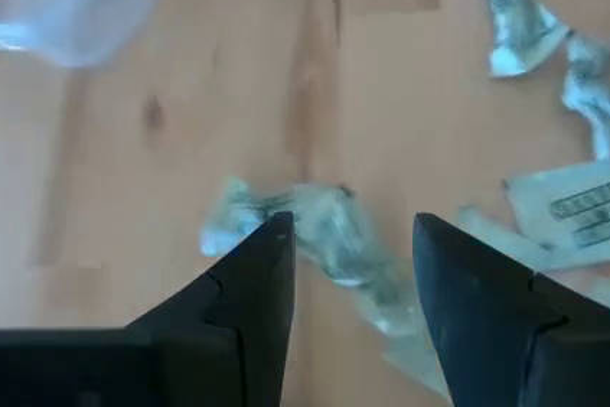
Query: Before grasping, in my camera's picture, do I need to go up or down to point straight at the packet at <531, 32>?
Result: up
